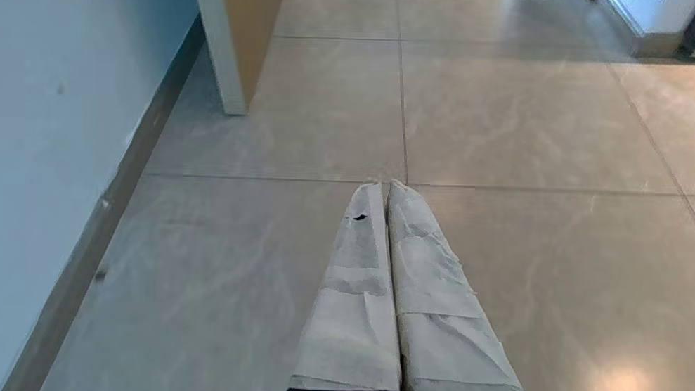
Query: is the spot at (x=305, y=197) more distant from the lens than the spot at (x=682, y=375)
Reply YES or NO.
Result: YES
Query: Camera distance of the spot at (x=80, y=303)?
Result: The camera is 81.3 centimeters from the spot at (x=80, y=303).
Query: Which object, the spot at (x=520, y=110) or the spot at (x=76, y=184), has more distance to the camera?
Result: It would be the spot at (x=520, y=110).
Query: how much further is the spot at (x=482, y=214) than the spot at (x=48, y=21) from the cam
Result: Approximately 23.9 centimeters.
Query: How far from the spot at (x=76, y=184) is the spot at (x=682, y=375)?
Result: I get 110.6 centimeters.
